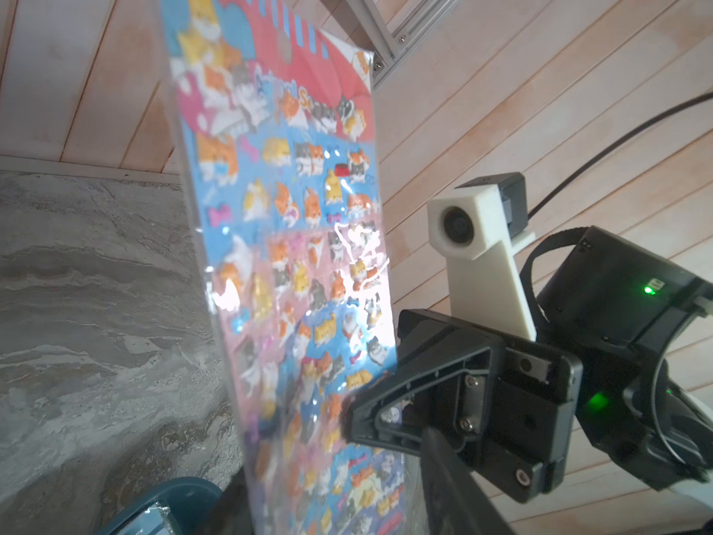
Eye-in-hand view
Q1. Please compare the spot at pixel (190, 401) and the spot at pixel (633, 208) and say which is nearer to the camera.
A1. The spot at pixel (190, 401).

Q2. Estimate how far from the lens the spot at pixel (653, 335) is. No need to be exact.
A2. 174 mm.

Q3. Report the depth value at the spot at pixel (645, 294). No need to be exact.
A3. 172 mm.

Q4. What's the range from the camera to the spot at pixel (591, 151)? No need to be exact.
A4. 538 mm.

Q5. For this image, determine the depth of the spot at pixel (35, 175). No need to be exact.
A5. 330 mm.

